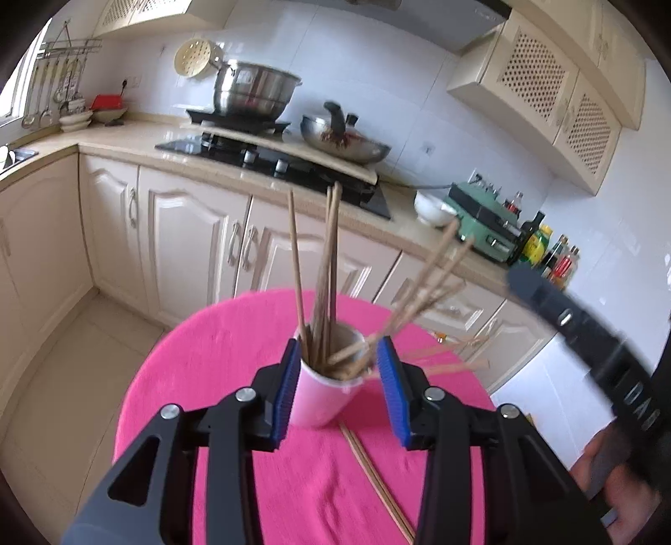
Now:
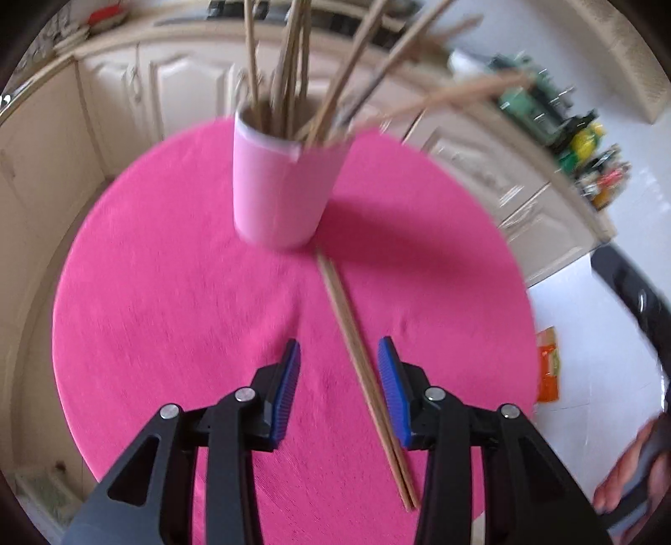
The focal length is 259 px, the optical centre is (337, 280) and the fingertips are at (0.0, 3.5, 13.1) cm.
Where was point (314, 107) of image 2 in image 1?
[342, 344]
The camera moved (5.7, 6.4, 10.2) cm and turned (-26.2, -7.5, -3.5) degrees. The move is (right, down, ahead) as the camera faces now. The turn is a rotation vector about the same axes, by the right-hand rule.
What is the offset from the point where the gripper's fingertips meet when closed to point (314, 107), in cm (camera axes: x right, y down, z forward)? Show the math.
Match in image 1: (342, 344)
Lens distortion: too large to triangulate
Depth by eye ≈ 16.5 cm
Right of the camera ≈ -1.8 cm
Down from the camera ≈ -13.2 cm
Offset = (right, down, depth) - fingertips = (-1.8, -13.2, 16.5) - (0.0, 3.5, 13.1) = (-1.8, -16.7, 3.4) cm
Between the fingers? no
